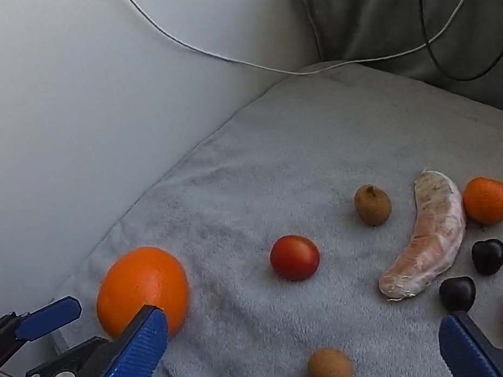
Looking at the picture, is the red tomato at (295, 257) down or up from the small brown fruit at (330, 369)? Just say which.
Up
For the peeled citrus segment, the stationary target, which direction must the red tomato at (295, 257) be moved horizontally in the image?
Right
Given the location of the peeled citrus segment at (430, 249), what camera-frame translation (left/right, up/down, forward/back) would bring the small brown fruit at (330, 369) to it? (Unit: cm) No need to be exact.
Right by 7 cm; up by 6 cm; forward by 3 cm
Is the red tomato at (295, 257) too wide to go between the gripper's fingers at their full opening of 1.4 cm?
Yes
